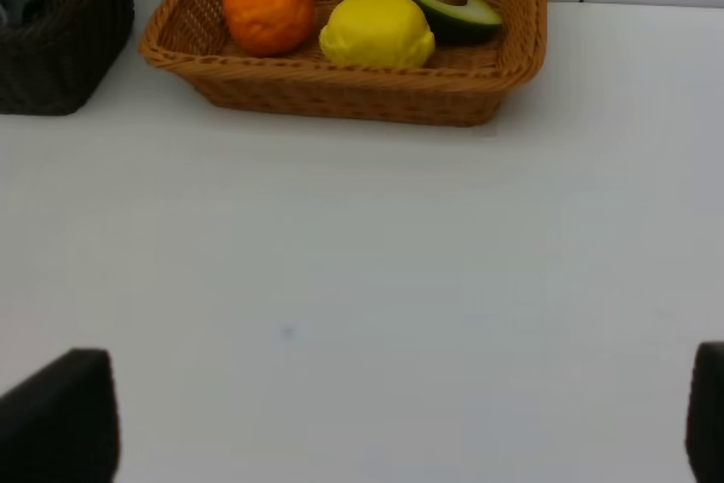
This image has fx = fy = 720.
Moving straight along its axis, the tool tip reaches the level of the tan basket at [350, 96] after 42.2 cm.
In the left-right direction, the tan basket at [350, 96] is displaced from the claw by 2.7 cm to the left.
